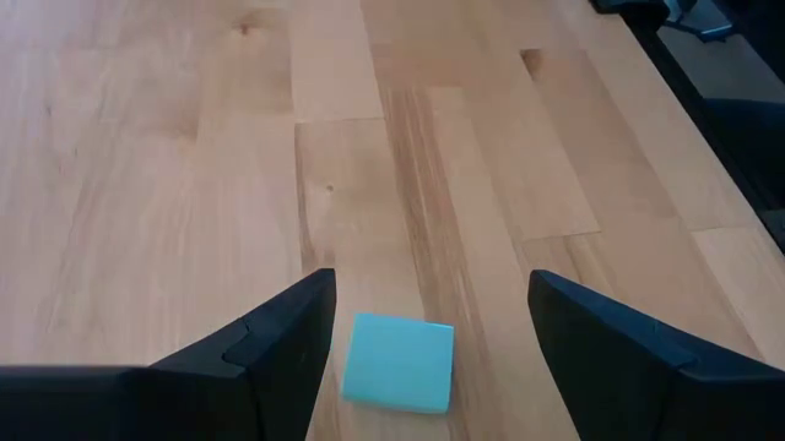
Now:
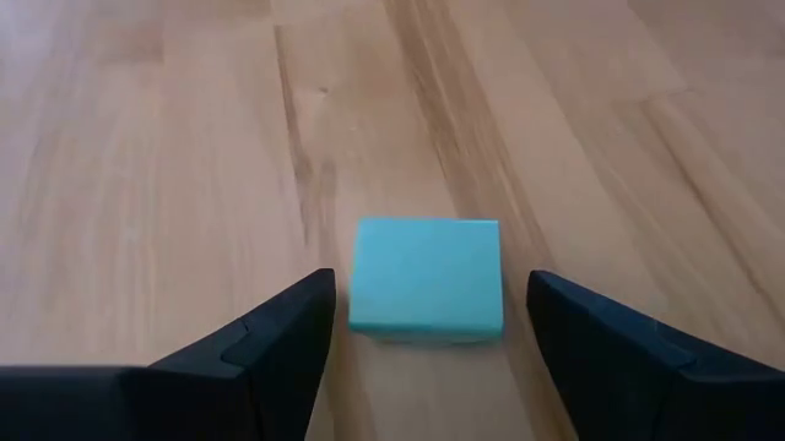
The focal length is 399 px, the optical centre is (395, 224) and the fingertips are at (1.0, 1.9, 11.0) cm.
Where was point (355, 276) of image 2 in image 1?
[348, 359]
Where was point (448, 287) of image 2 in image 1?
[414, 375]
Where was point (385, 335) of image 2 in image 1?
[365, 403]
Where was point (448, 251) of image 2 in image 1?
[416, 349]
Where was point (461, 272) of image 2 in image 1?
[424, 365]
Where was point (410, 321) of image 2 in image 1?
[385, 398]
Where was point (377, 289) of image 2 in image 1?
[364, 369]
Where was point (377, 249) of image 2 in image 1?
[366, 340]
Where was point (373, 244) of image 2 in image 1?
[364, 335]
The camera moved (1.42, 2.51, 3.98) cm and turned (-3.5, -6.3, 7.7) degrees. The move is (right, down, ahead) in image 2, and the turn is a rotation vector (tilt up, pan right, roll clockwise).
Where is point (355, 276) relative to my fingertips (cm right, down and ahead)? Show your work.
In image 1: (348, 359)
Lens distortion: small
Corrected for the turn = (348, 359) rotated by (3.5, 6.3, -7.7) degrees = (409, 334)
Disparity in y = 334 − 276 = 58 px
Pixels from centre = 334 − 224 = 110 px
Depth = (focal length × move down − pixels from centre × move ahead) / disparity = (399 × 2.51 − 110 × 3.98) / 58 = (1001.49 − 437.8) / 58 = 563.69 / 58 = 9.7 cm
Right of the camera = (x − centre x) × depth / focal length = (355 − 395) × 9.7 / 399 = -1.0 cm
Down from the camera = (y − centre y) × depth / focal length = (276 − 224) × 9.7 / 399 = 1.3 cm
Offset = (right, down, depth) − fingertips = (-1.0, 1.3, 9.7) − (1.0, 1.9, 11.0) = (-2.0, -0.6, -1.3) cm
Between the fingers? maybe
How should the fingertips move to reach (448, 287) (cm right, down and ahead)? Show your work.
In image 1: (414, 375)
Lens distortion: small
Corrected for the turn = (414, 375) rotated by (3.5, 6.3, -7.7) degrees = (476, 343)
Disparity in y = 343 − 287 = 56 px
Pixels from centre = 343 − 224 = 119 px
Depth = (focal length × move down − pixels from centre × move ahead) / disparity = (399 × 2.51 − 119 × 3.98) / 56 = (1001.49 − 473.62) / 56 = 527.87 / 56 = 9.4 cm
Right of the camera = (x − centre x) × depth / focal length = (448 − 395) × 9.4 / 399 = 1.2 cm
Down from the camera = (y − centre y) × depth / focal length = (287 − 224) × 9.4 / 399 = 1.5 cm
Offset = (right, down, depth) − fingertips = (1.2, 1.5, 9.4) − (1.0, 1.9, 11.0) = (0.2, -0.4, -1.6) cm
Between the fingers? yes
